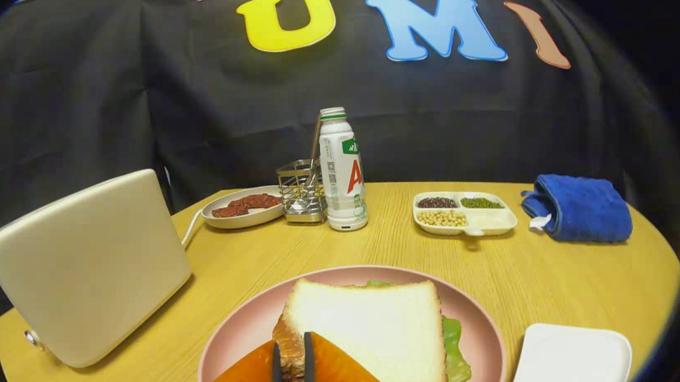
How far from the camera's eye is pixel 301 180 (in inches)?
16.89

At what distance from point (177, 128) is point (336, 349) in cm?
89.6

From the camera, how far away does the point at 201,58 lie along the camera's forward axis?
2.178 ft

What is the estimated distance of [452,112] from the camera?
2.009 ft

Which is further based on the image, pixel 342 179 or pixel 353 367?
pixel 342 179

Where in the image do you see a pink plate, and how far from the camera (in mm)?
(238, 331), 168 mm

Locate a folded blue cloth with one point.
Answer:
[579, 207]

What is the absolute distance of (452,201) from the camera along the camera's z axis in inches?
16.96

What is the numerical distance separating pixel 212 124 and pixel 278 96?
22.9cm

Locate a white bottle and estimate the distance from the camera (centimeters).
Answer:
(342, 170), 37.0 centimeters

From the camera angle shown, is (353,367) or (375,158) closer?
(353,367)

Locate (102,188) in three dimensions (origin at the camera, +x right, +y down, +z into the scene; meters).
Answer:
(-0.207, -0.012, 0.166)

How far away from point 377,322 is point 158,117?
969 mm

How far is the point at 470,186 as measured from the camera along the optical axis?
0.54 meters

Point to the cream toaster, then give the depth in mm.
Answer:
(89, 265), 140 mm

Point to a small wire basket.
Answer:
(300, 191)

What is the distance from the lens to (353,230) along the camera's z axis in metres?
0.39

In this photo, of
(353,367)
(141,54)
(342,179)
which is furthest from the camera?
(141,54)

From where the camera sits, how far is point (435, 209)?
0.39m

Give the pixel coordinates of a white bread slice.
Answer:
[371, 331]

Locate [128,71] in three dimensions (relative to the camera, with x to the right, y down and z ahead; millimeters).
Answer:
(-669, -517, 593)

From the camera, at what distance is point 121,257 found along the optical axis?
6.95 inches

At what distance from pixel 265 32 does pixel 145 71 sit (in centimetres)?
47.3
